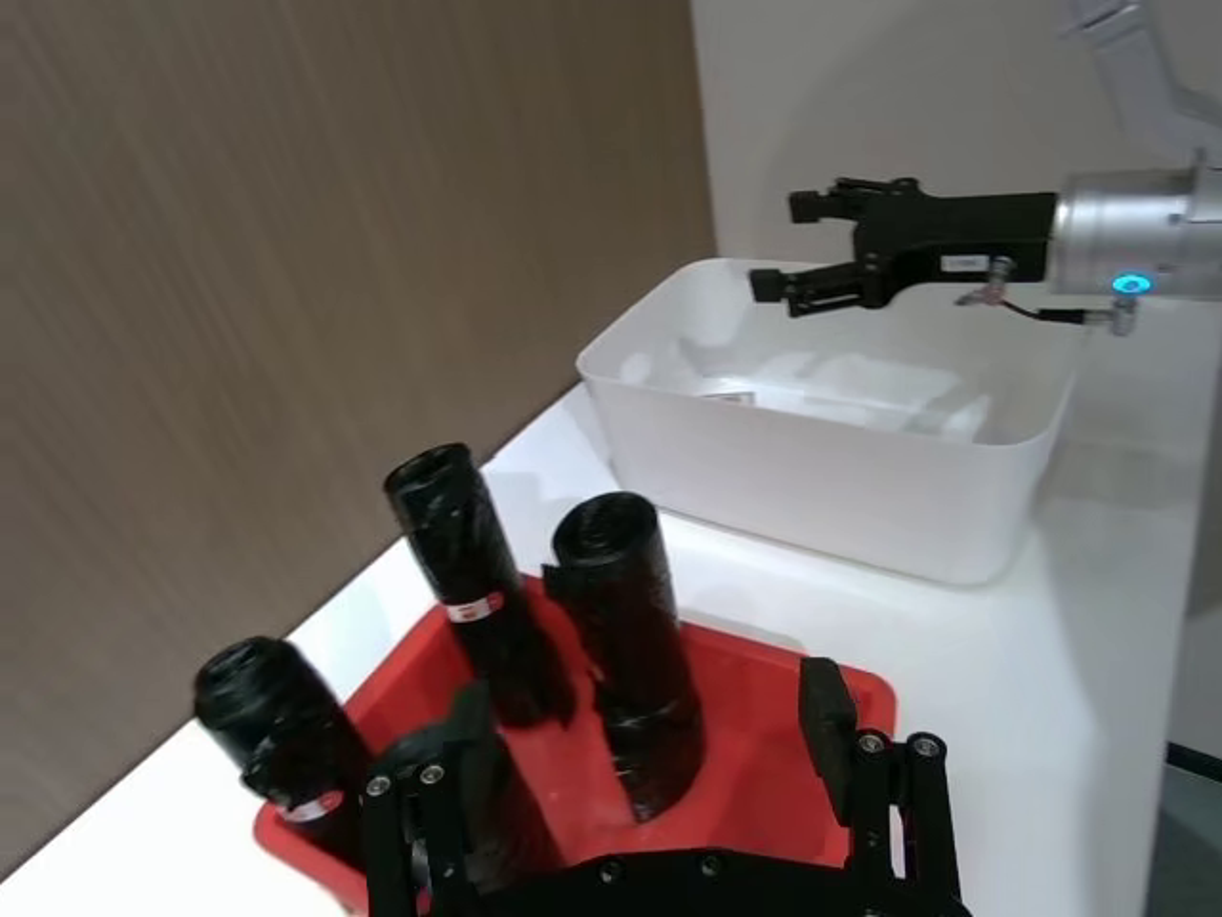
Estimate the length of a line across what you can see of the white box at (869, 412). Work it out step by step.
Physical span ≈ 30.0 cm
Opposite edges: (595, 340), (1047, 459)
Span in pixels = √((1047 − 595)² + (459 − 340)²) = 467 px
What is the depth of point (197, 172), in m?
0.419
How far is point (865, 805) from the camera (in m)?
0.151
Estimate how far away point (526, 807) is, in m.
0.259
